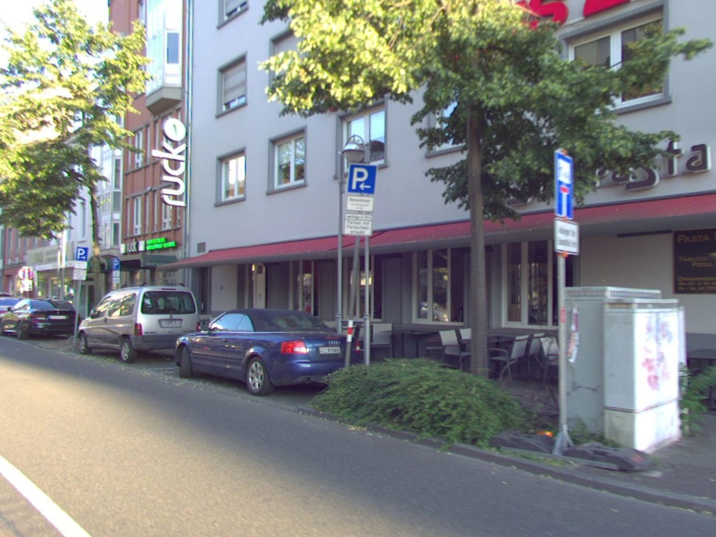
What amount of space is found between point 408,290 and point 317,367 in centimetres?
488

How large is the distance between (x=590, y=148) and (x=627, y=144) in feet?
4.34

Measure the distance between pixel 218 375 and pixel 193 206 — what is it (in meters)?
12.9

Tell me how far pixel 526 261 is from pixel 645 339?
5787 mm

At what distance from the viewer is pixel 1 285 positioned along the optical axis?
1783 inches

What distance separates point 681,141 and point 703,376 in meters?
4.23

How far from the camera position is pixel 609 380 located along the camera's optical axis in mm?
8998

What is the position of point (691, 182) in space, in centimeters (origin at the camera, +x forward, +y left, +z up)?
(858, -524, 133)

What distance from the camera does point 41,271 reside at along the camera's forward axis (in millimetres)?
32520

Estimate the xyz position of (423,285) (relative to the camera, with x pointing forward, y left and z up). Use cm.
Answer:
(1376, -160, -41)

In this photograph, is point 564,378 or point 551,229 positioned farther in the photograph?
point 564,378

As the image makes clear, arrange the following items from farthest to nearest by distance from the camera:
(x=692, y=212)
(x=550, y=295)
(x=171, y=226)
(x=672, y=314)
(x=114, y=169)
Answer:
(x=114, y=169)
(x=171, y=226)
(x=550, y=295)
(x=692, y=212)
(x=672, y=314)

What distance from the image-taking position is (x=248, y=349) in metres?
9.50

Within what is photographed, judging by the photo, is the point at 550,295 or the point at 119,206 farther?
the point at 119,206

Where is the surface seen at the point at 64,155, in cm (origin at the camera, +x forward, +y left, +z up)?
(1713, 822, 310)

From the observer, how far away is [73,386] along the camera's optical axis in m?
10.4

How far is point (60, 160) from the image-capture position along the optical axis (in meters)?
17.5

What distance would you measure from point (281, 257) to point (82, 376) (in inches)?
185

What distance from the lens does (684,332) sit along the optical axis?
6063mm

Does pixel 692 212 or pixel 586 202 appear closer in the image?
pixel 692 212

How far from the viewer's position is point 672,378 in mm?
5740

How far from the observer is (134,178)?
26245 mm

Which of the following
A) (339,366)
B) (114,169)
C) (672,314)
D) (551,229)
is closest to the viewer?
(672,314)
